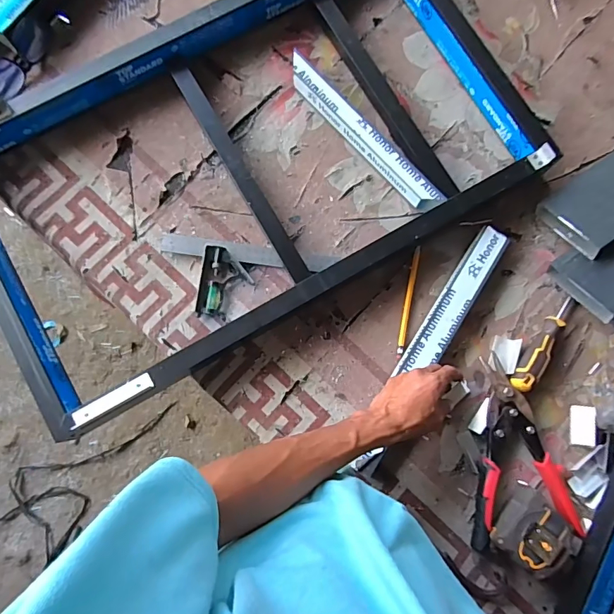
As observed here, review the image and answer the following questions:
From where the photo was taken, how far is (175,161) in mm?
635

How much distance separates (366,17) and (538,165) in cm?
34.3

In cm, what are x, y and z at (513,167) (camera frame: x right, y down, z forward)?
(26.8, -18.1, 58.2)

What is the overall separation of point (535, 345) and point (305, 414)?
0.311 meters

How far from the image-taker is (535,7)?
0.689 metres

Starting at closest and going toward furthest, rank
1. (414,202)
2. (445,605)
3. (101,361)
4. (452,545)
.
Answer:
(445,605)
(452,545)
(414,202)
(101,361)

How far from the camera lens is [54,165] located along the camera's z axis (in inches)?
24.98

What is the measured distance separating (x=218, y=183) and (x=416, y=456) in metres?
0.455

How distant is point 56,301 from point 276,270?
101.6 cm

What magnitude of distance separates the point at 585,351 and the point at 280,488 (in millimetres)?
462

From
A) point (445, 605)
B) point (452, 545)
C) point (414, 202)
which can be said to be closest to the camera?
point (445, 605)

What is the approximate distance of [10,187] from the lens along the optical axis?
2.060 ft

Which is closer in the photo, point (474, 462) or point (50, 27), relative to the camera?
point (474, 462)

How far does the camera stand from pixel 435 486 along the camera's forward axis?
56.1 centimetres

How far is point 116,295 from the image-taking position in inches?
23.61

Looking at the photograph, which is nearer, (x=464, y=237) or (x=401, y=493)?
(x=401, y=493)

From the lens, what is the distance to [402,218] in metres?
0.624

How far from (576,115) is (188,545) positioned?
2.424 ft

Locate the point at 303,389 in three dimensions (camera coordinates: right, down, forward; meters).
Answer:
(-0.005, 0.108, 0.580)

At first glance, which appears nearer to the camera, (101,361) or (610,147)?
(610,147)

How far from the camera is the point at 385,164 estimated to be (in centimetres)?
61.4

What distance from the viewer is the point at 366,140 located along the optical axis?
24.10 inches

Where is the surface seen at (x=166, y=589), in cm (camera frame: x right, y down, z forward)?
(-6.7, 13.4, 20.8)
